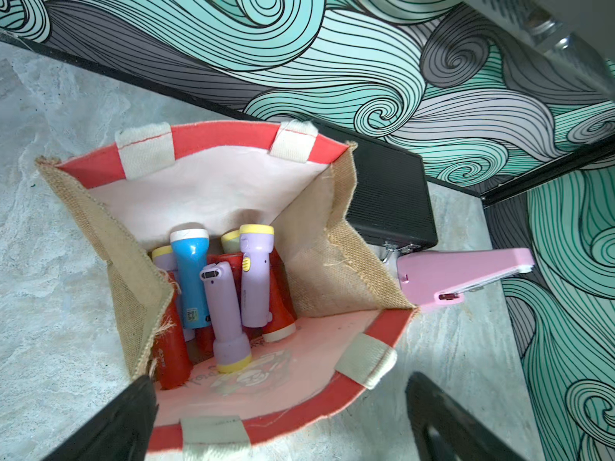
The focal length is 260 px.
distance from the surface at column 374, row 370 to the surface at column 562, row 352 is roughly 725 mm
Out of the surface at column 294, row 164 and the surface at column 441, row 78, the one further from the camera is the surface at column 441, row 78.
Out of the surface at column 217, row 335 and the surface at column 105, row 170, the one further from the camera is the surface at column 217, row 335.
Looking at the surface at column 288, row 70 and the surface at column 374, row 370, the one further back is the surface at column 288, row 70.
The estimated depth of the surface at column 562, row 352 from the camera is 661 mm.
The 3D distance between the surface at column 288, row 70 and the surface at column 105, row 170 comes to 413 mm.
